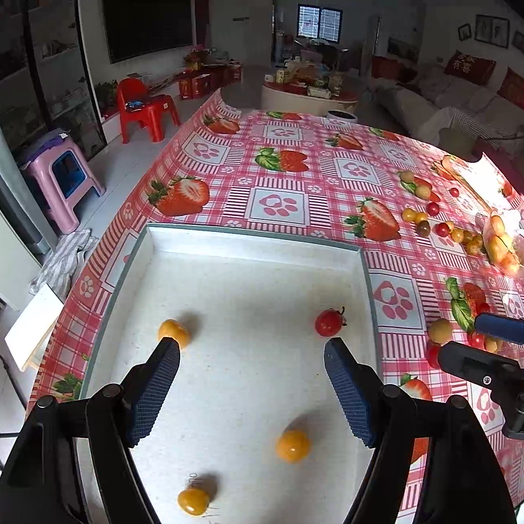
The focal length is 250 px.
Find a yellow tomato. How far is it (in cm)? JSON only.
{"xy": [171, 328], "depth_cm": 17.7}
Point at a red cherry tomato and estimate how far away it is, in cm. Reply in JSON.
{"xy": [330, 321], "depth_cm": 19.5}
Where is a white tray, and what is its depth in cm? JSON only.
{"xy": [250, 293], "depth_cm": 22.3}
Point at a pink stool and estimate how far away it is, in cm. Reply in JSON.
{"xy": [66, 159], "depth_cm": 96.8}
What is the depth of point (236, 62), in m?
2.881
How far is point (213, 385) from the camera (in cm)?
17.4
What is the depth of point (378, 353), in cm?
16.3
